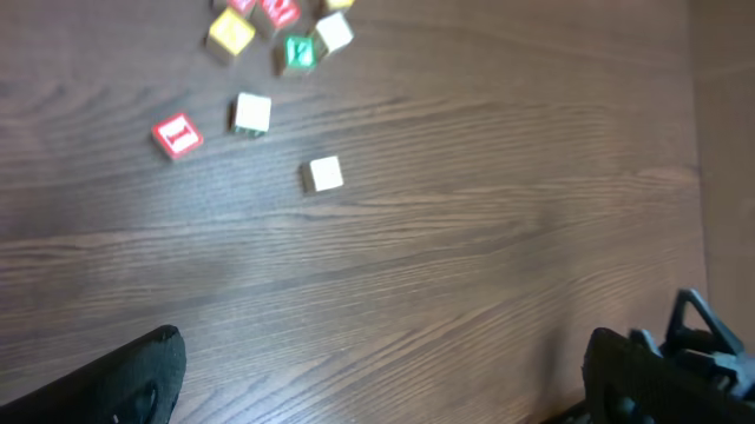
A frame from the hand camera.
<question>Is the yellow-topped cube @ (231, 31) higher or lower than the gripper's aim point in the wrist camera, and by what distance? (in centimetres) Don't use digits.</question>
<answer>up: seven centimetres</answer>
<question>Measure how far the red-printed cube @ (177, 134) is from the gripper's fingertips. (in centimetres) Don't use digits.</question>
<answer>thirty centimetres</answer>
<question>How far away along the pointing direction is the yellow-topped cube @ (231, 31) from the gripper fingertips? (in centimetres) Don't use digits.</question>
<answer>thirty-one centimetres</answer>
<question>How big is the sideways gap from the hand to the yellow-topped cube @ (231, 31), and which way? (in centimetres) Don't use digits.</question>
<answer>left: thirteen centimetres</answer>
